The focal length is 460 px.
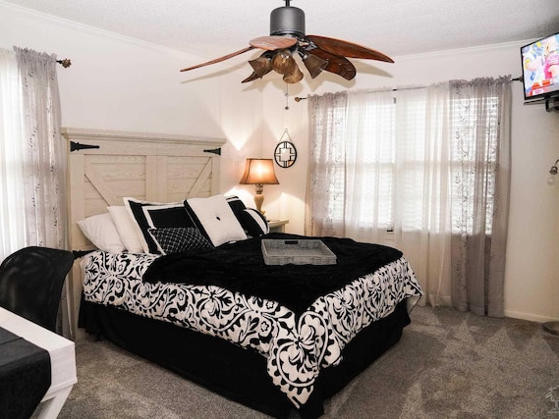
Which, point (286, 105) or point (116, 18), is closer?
point (116, 18)

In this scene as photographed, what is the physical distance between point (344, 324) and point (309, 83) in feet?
10.6

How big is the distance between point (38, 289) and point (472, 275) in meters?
3.56

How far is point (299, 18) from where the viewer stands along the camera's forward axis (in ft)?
7.34

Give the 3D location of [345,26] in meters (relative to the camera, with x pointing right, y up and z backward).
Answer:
(0.51, 1.42, -3.50)

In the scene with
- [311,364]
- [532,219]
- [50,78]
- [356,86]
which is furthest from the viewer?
[356,86]

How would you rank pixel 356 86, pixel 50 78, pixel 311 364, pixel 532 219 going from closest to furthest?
pixel 311 364, pixel 50 78, pixel 532 219, pixel 356 86

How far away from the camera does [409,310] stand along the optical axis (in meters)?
3.57

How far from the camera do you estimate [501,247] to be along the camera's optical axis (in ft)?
13.3

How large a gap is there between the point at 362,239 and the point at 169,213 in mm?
2061

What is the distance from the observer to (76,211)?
139 inches

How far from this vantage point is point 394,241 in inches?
181

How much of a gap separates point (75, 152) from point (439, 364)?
307cm

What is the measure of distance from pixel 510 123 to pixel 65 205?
12.4ft

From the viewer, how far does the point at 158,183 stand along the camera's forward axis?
412 centimetres

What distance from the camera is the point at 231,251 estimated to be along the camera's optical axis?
11.1 ft

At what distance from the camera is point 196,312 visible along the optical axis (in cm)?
267

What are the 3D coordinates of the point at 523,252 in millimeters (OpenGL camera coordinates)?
(2170, -385, -4020)

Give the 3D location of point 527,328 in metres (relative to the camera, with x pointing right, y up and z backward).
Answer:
(2.09, -1.00, -3.81)

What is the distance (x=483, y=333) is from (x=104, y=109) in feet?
11.9

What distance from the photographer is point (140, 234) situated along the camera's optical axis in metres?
3.45

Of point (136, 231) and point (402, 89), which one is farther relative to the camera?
point (402, 89)

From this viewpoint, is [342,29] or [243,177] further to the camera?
[243,177]
